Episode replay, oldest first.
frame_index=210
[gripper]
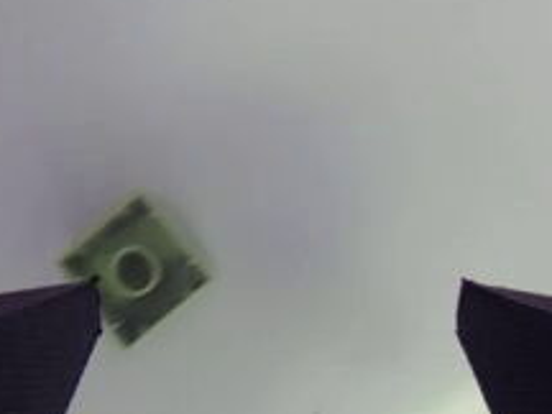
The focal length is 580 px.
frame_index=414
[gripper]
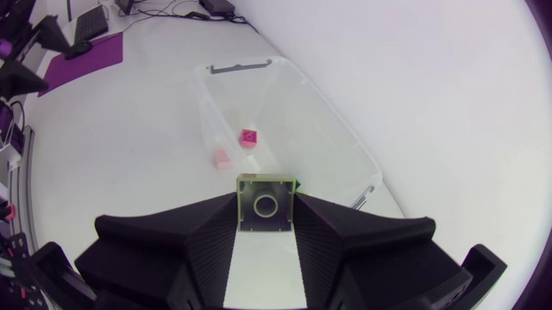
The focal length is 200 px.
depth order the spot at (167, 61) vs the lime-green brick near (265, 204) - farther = the spot at (167, 61)
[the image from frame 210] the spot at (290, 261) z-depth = 7 inches
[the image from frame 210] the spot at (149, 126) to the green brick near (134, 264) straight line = 2 inches
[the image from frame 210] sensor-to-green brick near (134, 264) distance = 6 inches
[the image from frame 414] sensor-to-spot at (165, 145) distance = 14 inches
